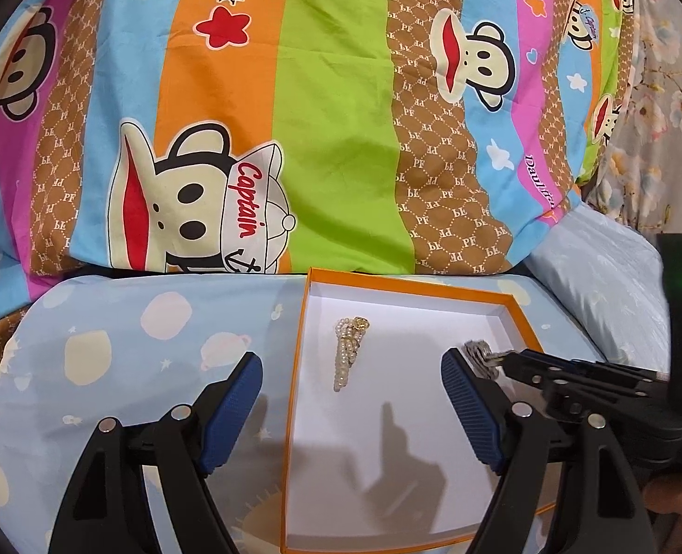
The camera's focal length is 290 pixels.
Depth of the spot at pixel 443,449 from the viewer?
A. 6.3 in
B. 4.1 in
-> A
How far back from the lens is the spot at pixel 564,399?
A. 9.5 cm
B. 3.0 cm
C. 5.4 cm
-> A
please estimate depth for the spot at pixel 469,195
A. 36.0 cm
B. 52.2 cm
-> A
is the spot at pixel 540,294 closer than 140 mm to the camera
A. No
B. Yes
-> A
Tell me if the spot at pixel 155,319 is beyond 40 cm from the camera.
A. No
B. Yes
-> A
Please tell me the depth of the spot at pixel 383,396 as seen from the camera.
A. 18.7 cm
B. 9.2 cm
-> A
